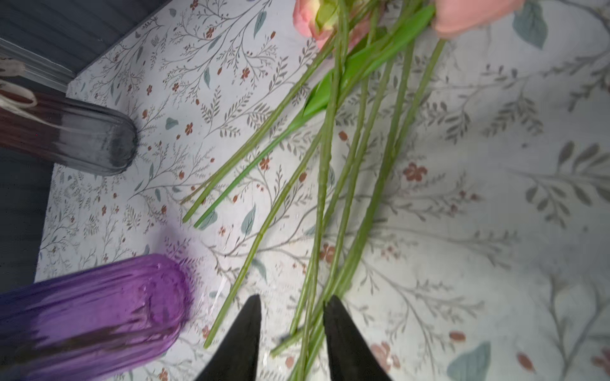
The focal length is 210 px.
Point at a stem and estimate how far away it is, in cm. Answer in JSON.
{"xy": [299, 170], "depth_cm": 17.9}
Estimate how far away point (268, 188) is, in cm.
22.0
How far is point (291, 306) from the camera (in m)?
0.191
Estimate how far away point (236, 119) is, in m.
0.255
